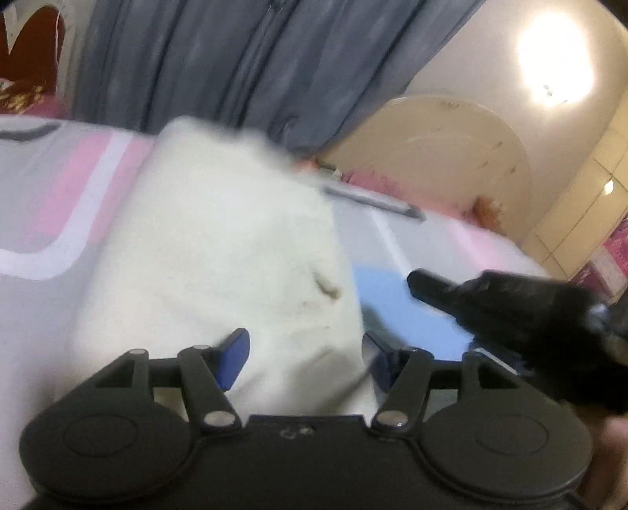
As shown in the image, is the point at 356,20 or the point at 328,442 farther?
the point at 356,20

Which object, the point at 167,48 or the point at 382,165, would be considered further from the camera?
the point at 382,165

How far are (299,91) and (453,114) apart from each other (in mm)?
788

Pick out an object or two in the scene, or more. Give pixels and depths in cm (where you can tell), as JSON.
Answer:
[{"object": "cream rounded footboard", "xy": [443, 156], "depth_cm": 134.7}, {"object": "patterned bedcover", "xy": [47, 204]}, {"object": "cream knitted sweater", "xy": [220, 251]}]

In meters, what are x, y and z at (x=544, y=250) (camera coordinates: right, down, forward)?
(2.009, -0.154, 1.870)

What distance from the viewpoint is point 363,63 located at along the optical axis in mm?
918

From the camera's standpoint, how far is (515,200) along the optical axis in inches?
64.23

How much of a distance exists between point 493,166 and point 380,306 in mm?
1693

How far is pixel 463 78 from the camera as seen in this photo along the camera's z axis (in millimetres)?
1025

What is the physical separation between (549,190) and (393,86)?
1.655 m

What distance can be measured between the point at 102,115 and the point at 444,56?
1449 millimetres

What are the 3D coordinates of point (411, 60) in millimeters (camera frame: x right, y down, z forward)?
(407, -804, 870)

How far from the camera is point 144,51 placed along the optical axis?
28.02 inches

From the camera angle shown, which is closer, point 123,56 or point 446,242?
point 446,242

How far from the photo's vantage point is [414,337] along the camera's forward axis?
0.251m

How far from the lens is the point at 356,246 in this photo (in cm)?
31.3

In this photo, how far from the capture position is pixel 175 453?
0.154 feet

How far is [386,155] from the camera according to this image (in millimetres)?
1312
